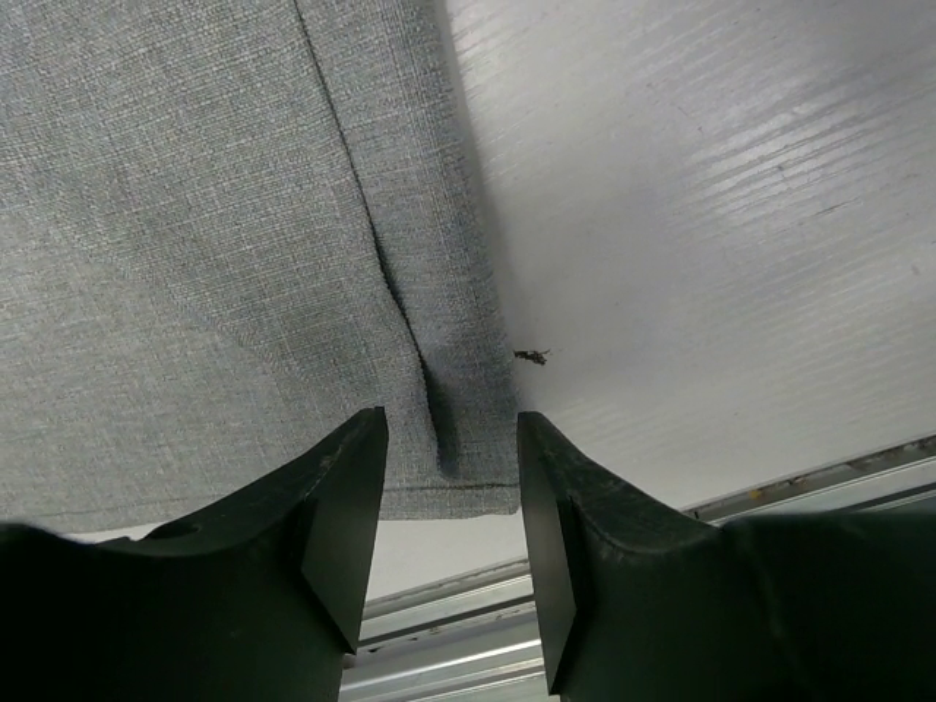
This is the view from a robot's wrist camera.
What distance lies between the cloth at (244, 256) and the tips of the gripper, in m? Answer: 0.076
